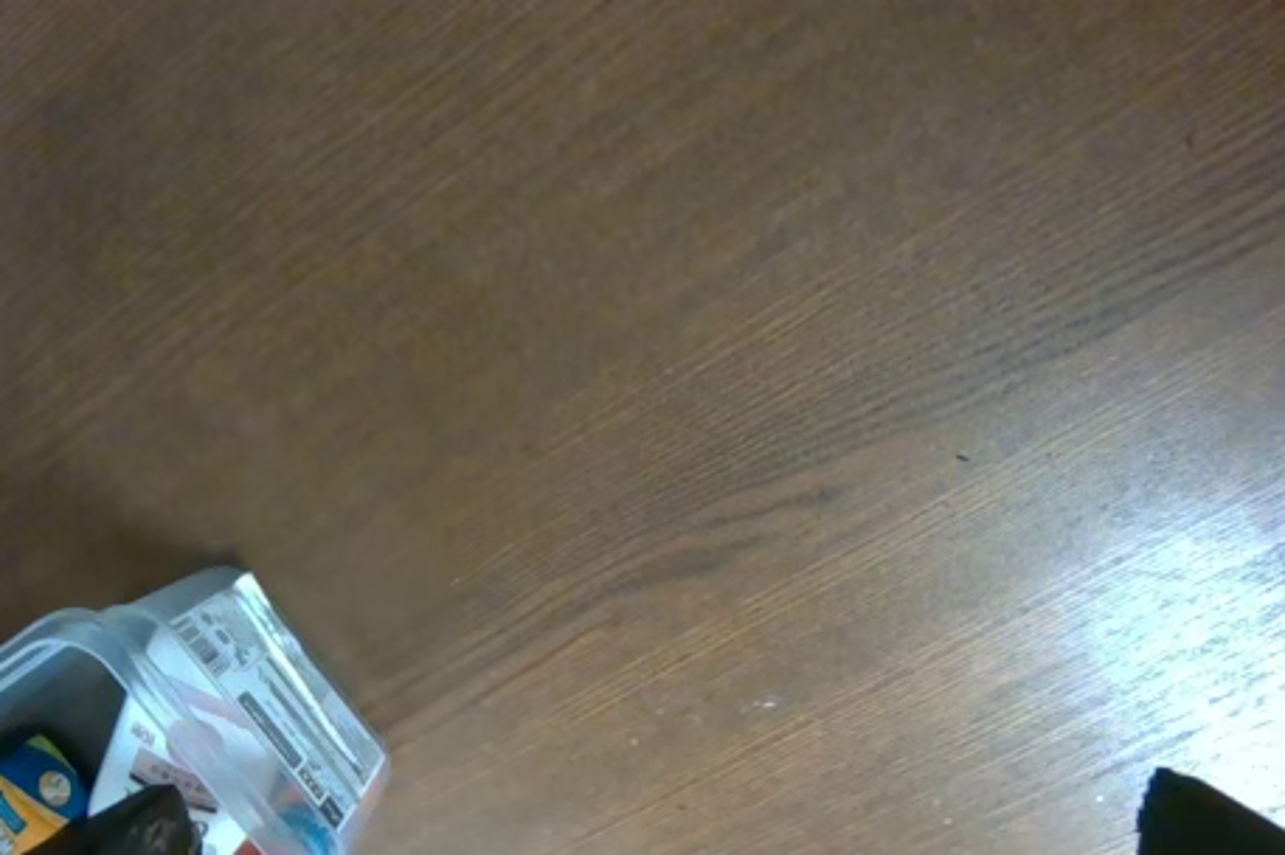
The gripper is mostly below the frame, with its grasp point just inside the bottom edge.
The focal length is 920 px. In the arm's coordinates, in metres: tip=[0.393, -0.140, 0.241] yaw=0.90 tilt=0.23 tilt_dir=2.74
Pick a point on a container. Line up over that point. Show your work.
Container: at (195, 656)
Where the gripper would land: (678, 460)
Gap right in the picture ~ -0.155 m
Gap up in the picture ~ -0.058 m
Picture right, in the arm's axes = (cos(yaw), sin(yaw)) = (cos(0.90), sin(0.90)) = (0.622, 0.783)
Picture up, in the arm's axes = (-sin(yaw), cos(yaw)) = (-0.783, 0.622)
Move = gap right * picture right + gap up * picture up = -0.155 * (0.622, 0.783) + (-0.058) * (-0.783, 0.622) = (-0.051, -0.157) m
New position = tip + move = (0.393, -0.140) + (-0.051, -0.157) = (0.342, -0.297) m
Distance to move = sqrt((-0.051)**2 + (-0.157)**2) = 0.165 m
Lined up already (within 0.02 m)? 0.165 >= 0.02, so no
